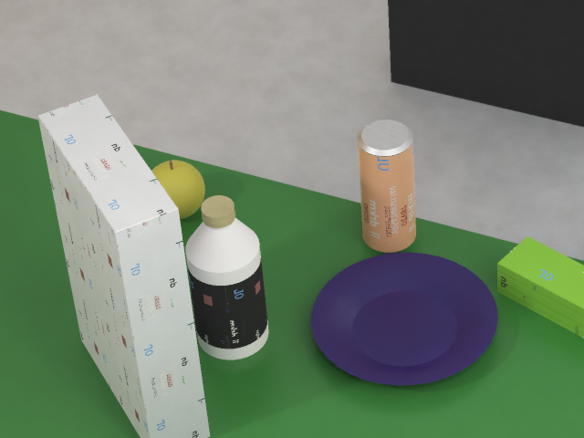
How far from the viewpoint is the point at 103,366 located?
1.86m

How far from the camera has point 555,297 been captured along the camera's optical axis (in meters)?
1.87

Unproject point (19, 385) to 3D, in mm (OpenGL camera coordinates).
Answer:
(-256, -156, -1880)

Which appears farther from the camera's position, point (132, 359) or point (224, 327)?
point (224, 327)

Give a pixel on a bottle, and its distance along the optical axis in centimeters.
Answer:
(226,283), 181.9 centimeters

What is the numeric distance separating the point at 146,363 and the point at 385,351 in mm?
263

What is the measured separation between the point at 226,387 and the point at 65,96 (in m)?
1.92

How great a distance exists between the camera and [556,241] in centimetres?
333.9

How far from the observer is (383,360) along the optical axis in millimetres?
1867

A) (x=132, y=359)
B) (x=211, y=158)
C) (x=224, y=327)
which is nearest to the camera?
(x=132, y=359)

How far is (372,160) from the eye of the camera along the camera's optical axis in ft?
6.22

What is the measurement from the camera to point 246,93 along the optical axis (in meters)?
3.68

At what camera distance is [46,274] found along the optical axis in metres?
1.99

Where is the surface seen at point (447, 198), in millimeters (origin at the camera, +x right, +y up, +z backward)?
(267, 35, -3435)

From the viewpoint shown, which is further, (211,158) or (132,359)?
(211,158)

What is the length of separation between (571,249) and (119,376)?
1636mm

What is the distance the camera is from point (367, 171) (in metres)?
1.91

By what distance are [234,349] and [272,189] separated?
24.2cm

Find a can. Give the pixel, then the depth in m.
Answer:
(387, 185), 1.915 m
